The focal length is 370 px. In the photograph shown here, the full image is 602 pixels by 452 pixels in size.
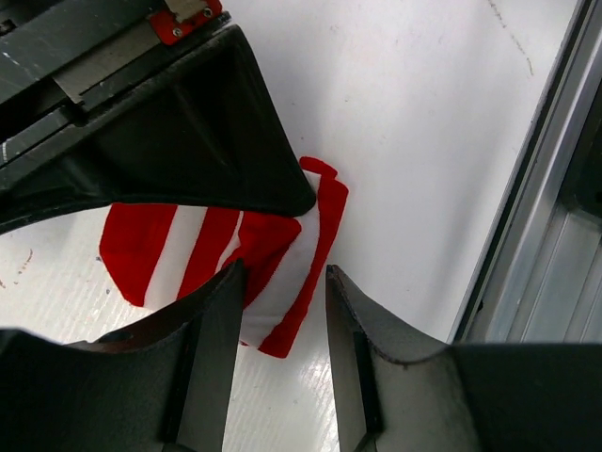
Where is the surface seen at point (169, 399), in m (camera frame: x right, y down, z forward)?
(-0.024, 0.031, 0.066)

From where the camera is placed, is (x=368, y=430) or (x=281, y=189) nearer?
(x=368, y=430)

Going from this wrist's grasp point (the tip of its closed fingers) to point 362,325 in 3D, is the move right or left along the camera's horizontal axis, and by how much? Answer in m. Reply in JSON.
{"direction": "right", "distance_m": 0.021}

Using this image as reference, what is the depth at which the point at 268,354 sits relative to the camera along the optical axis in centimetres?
18.1

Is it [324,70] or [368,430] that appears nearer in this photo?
[368,430]

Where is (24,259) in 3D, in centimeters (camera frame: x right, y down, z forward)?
(-14.0, 1.6, 18.5)

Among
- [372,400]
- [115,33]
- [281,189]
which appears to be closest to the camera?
[372,400]

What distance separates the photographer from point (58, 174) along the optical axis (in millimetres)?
106

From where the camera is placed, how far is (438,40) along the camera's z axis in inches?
7.84

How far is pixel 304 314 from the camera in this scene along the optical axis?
18.2 cm

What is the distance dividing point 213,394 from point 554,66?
235 mm

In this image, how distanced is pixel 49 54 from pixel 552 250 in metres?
0.226

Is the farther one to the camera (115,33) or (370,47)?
(370,47)

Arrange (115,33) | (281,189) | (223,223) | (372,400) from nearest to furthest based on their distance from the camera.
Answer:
(372,400)
(115,33)
(281,189)
(223,223)

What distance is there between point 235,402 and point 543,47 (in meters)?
0.252

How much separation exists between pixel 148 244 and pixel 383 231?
0.387ft

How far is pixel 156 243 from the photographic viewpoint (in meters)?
0.179

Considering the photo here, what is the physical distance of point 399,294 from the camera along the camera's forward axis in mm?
190

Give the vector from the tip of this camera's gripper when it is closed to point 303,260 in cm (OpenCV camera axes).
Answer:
(0.8, -0.2, 2.8)

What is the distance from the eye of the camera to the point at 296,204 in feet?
0.517

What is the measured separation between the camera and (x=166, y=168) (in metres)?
0.122

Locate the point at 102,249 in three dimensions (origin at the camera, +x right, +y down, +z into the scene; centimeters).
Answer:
(-9.4, 1.0, 17.4)

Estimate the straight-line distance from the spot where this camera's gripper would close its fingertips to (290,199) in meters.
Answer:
0.030

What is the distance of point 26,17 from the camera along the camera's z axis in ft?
0.280

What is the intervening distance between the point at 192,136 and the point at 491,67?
17.1cm

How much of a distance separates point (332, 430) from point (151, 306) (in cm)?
11.0

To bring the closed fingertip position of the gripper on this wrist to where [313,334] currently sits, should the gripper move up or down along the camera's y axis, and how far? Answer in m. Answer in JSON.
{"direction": "down", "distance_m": 0.036}
